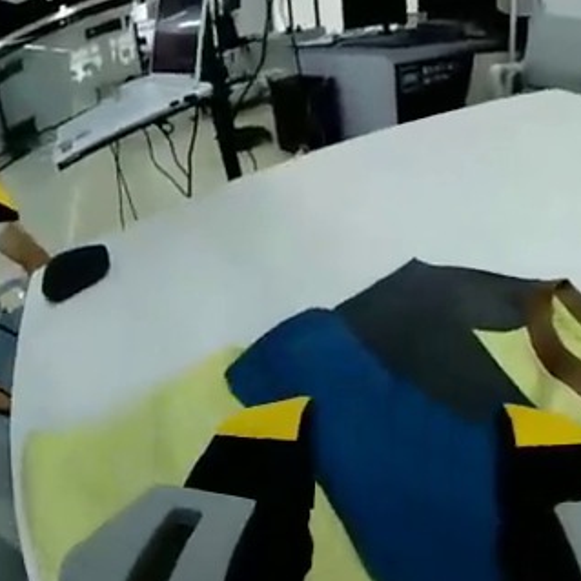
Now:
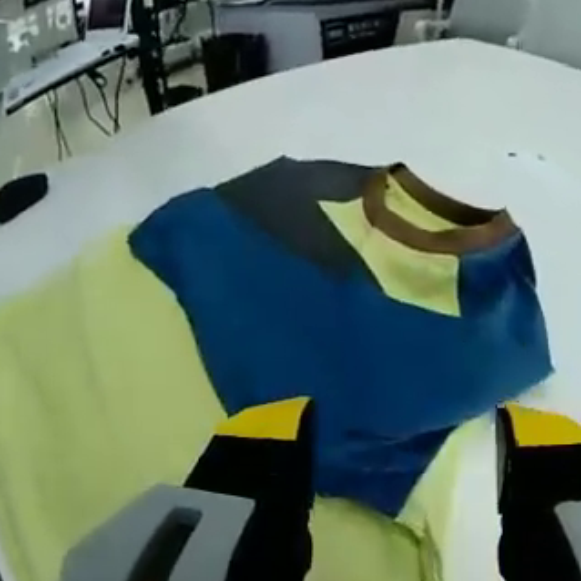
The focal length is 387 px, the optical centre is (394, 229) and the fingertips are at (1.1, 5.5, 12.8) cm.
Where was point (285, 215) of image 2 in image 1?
[436, 351]
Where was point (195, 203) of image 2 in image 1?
[315, 330]
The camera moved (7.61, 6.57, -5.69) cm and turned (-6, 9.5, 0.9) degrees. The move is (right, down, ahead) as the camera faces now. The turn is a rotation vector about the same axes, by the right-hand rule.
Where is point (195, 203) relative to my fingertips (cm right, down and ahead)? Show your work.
Same point in image 1: (315, 330)
Lens distortion: too large to triangulate
Estimated depth ~ 29.6 cm
Right of the camera ~ -16.8 cm
Down from the camera ~ -2.3 cm
Offset = (right, down, depth) - fingertips = (-16.8, -2.3, 29.6) - (1.1, 5.5, 12.8) = (-17.9, -7.8, 16.8) cm
Between the fingers? no
